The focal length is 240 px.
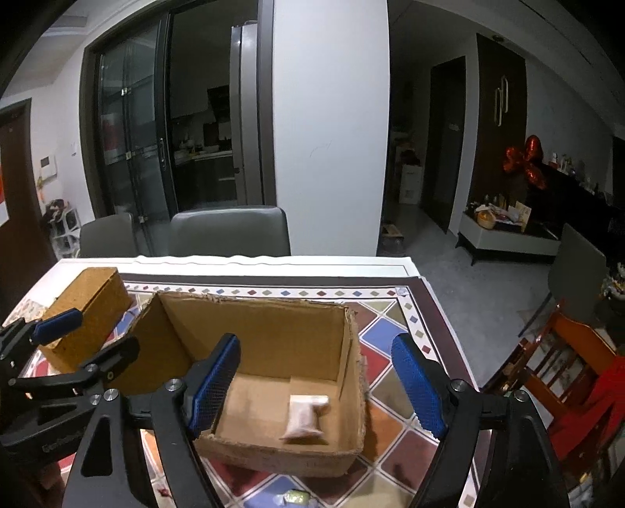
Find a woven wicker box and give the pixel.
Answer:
(84,309)

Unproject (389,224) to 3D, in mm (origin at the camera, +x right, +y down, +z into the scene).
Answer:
(636, -393, 2014)

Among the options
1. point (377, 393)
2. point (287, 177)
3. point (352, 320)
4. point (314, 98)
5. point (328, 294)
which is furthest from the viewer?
point (287, 177)

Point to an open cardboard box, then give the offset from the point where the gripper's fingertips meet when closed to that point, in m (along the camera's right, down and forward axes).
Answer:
[352,352], offset (0.030, 0.035, 0.068)

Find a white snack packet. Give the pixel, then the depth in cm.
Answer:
[307, 416], 24.4 cm

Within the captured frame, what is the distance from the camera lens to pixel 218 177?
9.774ft

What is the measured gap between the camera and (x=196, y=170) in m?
2.91

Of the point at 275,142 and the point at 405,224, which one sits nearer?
the point at 275,142

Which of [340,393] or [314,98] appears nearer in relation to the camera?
[340,393]

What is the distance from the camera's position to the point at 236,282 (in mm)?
508

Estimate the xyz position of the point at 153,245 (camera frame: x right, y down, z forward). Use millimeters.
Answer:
(-1264, -183, 1556)

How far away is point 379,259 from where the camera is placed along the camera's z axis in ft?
1.93

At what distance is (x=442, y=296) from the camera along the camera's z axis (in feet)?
5.10

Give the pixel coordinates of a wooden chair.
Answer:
(563, 360)

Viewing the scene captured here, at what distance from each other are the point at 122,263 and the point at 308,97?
106.5 cm

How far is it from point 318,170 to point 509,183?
200.9 centimetres

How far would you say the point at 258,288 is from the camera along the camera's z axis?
491 mm

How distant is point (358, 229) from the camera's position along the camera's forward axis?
135.2 centimetres

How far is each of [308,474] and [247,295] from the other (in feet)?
1.18

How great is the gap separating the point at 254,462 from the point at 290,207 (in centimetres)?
124.2

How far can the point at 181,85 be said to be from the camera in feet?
7.53
